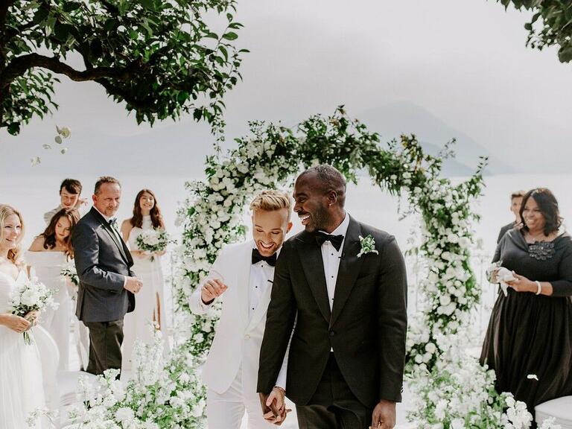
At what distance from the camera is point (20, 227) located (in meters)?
3.63

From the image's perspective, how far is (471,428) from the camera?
2855 mm

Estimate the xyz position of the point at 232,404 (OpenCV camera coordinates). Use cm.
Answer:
(-25, 89, 270)

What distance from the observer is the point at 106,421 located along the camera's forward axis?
2316 mm

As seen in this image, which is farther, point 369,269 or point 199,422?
point 199,422

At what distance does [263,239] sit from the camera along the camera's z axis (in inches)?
102

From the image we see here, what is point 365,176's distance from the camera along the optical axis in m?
14.4

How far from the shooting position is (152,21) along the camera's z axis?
2736mm

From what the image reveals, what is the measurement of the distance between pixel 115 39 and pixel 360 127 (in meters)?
2.17

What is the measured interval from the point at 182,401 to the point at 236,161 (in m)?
2.57

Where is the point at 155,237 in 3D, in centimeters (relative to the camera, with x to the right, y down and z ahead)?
(-133, 24, 588)

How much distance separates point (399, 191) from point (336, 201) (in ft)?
7.93

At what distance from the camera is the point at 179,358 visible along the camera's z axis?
140 inches

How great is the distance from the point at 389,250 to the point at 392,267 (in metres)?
0.07

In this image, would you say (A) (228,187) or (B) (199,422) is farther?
(A) (228,187)

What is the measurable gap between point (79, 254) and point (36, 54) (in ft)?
5.50

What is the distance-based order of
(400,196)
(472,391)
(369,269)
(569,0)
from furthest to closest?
1. (400,196)
2. (472,391)
3. (369,269)
4. (569,0)

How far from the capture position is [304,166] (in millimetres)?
4805

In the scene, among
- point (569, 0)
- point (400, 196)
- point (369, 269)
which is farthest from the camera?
point (400, 196)

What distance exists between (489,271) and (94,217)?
290cm

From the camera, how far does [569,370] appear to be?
399 centimetres

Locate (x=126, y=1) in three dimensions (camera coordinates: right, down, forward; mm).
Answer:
(-718, -963, 2609)

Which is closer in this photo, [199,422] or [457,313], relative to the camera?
[199,422]
